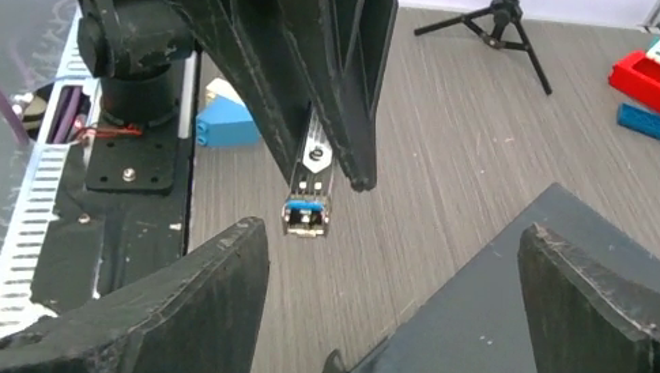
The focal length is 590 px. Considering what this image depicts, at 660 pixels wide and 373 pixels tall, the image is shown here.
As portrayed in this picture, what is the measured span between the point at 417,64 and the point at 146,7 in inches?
13.55

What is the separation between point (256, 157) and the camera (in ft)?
1.883

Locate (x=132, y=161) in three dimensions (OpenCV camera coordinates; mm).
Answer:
(-170, -23, 539)

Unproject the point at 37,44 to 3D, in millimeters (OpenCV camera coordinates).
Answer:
(-294, -145, 630)

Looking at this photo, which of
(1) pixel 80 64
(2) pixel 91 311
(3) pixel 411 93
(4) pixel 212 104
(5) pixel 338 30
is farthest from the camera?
(3) pixel 411 93

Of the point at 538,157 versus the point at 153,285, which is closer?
the point at 153,285

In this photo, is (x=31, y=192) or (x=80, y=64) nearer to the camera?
(x=31, y=192)

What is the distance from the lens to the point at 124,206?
51.5cm

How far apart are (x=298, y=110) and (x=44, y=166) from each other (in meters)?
0.399

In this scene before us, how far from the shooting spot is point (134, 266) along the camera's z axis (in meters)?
0.484

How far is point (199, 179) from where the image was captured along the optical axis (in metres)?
0.547

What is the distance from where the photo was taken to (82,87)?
1.973 feet

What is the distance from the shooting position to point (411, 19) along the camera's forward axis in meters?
0.765

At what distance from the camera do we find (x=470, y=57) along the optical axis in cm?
72.7

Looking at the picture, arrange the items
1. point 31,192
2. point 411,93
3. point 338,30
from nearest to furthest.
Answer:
point 338,30 < point 31,192 < point 411,93

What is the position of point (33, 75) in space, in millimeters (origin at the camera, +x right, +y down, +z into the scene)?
(-283, -108, 601)

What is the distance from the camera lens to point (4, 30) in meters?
0.639

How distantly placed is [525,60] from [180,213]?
481mm

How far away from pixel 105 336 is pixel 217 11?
12.4 centimetres

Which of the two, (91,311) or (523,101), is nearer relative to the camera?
(91,311)

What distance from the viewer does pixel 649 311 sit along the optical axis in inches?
3.25

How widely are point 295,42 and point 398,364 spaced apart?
0.287 m

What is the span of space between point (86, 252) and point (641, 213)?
1.735 feet
